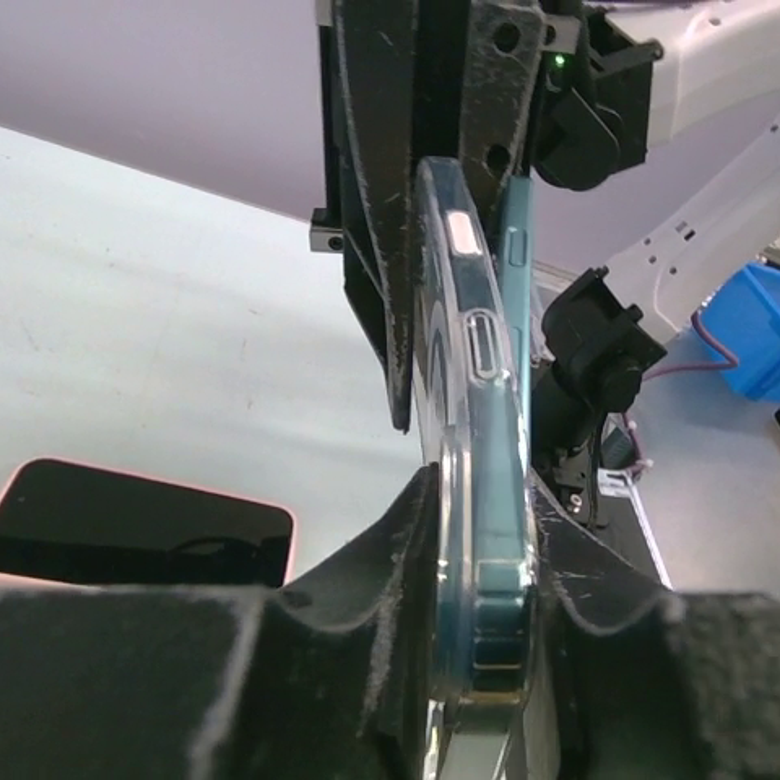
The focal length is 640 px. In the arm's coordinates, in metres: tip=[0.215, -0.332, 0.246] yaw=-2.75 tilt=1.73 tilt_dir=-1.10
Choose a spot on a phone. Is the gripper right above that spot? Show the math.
Phone: at (67, 524)
Where the gripper would land: below the image
Error right in the image: about -0.135 m
Error up in the image: about 0.103 m
Image right, in the arm's axes = (cos(yaw), sin(yaw)) = (cos(-2.75), sin(-2.75)) = (-0.924, -0.382)
Image up, in the arm's axes = (-sin(yaw), cos(yaw)) = (0.382, -0.924)
Move = error right * image right + error up * image up = -0.135 * (-0.924, -0.382) + 0.103 * (0.382, -0.924) = (0.164, -0.044) m
New position = tip + move = (0.215, -0.332) + (0.164, -0.044) = (0.379, -0.376) m
Distance to move = sqrt(0.164^2 + (-0.044)^2) = 0.170 m
Lined up (within 0.02 m)? 0.170 >= 0.02, so no
